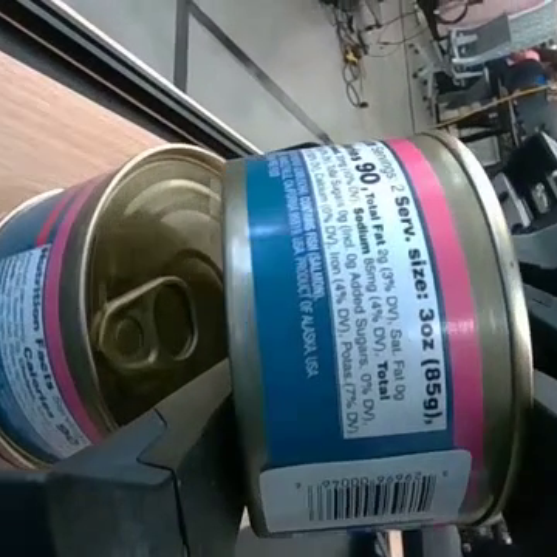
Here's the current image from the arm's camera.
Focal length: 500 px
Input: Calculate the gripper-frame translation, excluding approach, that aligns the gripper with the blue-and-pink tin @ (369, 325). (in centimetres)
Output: 0.4 to the left, 2.4 up
